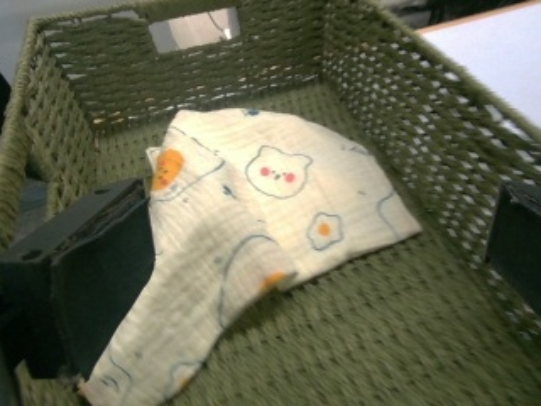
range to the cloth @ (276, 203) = 28.5 cm.
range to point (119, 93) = 36.3 cm.
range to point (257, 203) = 28.6 cm.
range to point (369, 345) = 22.4 cm.
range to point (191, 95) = 38.8 cm.
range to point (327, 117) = 36.9 cm.
